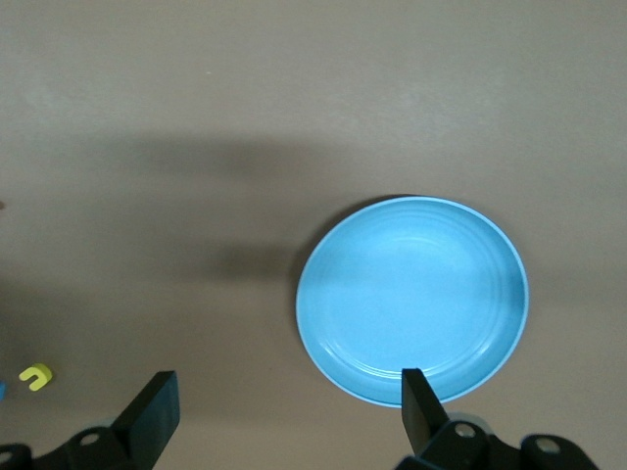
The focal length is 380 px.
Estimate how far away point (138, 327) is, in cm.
36.8
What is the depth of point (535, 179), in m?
0.315
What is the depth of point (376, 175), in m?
0.320
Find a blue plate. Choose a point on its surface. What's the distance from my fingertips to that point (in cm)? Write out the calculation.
Where the fingertips would meet: pixel (290, 374), depth ~ 16.4 cm
Blue plate: pixel (414, 283), depth ~ 33.9 cm
Ahead = object depth - fingertip depth = 33.9 - 16.4 = 17.5 cm
Right of the fingertips ~ 10.0 cm
Down from the fingertips ~ -1.8 cm
Total distance = sqrt(ahead**2 + right**2 + down**2) = sqrt(17.5**2 + 10.0**2 + (-1.8)**2) = 20.2 cm
